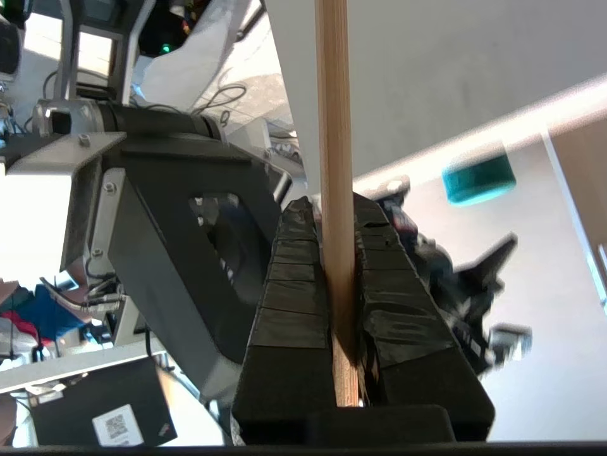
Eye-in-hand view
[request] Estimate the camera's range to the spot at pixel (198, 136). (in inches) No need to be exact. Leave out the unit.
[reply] 19
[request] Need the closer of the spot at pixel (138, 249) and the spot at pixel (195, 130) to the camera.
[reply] spot at pixel (138, 249)
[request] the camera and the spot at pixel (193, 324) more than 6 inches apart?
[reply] Yes
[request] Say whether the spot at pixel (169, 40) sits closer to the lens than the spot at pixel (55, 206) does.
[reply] No
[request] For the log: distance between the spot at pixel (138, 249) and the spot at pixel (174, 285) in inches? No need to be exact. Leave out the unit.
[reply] 3
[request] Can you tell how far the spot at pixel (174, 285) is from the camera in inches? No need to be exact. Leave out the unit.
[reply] 14
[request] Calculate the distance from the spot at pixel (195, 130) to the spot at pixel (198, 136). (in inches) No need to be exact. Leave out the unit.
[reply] 1
